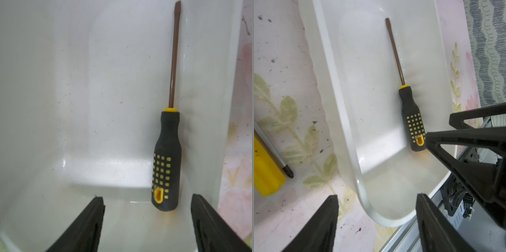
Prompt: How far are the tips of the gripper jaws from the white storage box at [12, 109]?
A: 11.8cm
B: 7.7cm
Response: A

